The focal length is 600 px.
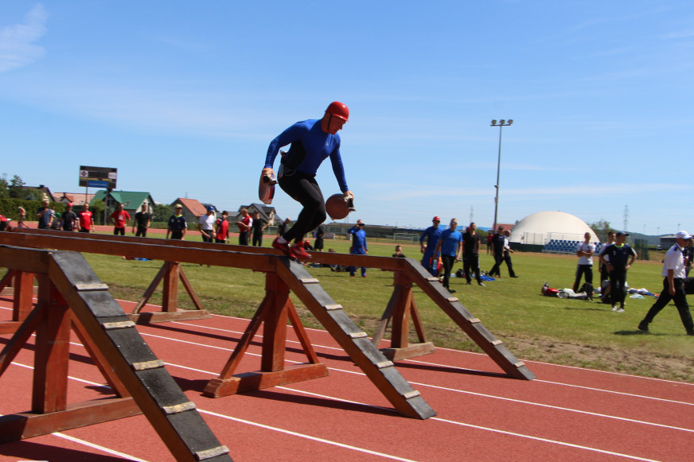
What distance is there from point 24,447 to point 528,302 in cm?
1276

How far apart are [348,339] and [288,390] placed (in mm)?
1157

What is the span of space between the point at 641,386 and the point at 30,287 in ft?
27.0

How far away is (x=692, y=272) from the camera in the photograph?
34824mm

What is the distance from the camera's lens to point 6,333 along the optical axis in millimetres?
8309

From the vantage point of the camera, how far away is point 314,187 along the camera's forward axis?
6160 mm

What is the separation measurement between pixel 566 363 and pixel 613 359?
88 cm

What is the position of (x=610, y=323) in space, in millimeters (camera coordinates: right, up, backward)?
(5229, -1830, -11943)

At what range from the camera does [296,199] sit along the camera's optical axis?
6.05m

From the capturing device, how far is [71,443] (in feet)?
13.9

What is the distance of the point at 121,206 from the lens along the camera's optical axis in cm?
2170

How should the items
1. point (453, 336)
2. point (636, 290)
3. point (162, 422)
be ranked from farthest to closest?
1. point (636, 290)
2. point (453, 336)
3. point (162, 422)

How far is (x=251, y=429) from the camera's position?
4.82m

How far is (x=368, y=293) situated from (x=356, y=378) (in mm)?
8370

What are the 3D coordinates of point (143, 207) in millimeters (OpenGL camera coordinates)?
(-7307, 856, -21761)

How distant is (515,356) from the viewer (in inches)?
314

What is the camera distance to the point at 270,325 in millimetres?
6364

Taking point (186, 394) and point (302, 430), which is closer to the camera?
point (302, 430)

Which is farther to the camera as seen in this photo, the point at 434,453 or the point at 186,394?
the point at 186,394

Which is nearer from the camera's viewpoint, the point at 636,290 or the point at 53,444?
the point at 53,444

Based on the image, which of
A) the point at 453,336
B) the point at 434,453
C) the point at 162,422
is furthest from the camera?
the point at 453,336

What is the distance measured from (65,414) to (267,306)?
7.55ft

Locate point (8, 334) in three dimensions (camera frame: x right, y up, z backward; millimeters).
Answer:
(-4649, -1421, -8317)
